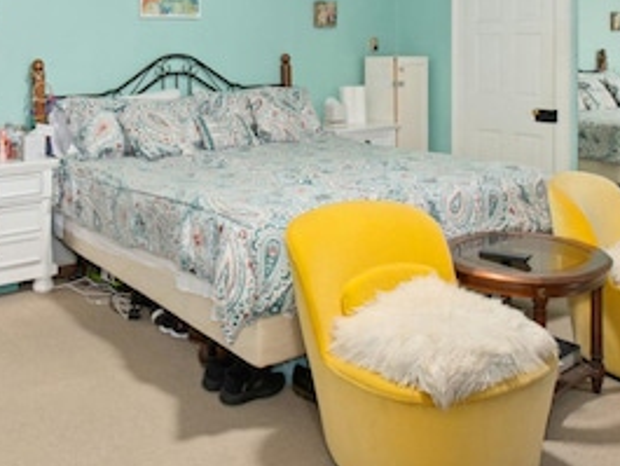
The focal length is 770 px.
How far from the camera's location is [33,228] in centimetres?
439

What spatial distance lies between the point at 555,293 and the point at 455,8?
157 inches

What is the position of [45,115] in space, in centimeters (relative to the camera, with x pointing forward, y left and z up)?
(471, 169, 75)

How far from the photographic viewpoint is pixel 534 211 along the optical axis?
4139 millimetres

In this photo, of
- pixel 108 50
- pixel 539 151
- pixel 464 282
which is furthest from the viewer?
pixel 539 151

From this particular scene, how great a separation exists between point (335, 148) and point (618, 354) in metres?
2.23

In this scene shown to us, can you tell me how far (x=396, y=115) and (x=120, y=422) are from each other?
4225 millimetres

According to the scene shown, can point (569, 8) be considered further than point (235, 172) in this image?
Yes

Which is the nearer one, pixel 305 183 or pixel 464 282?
pixel 464 282

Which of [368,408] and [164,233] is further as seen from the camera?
[164,233]

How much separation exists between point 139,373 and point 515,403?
1723mm

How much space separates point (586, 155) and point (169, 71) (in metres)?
3.06

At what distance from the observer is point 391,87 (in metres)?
6.47

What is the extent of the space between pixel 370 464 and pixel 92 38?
11.8 ft

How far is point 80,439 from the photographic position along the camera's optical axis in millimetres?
2830

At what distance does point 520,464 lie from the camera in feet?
8.09

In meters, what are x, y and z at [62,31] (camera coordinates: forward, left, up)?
(4.80, 1.63, 1.32)

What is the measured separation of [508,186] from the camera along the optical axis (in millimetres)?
4019

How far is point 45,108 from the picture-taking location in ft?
15.5

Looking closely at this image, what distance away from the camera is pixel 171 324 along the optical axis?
3966mm

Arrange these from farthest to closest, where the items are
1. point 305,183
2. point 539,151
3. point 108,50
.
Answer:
point 539,151, point 108,50, point 305,183

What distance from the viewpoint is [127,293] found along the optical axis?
441cm

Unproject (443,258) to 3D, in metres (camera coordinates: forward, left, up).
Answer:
(2.92, -0.47, -0.08)
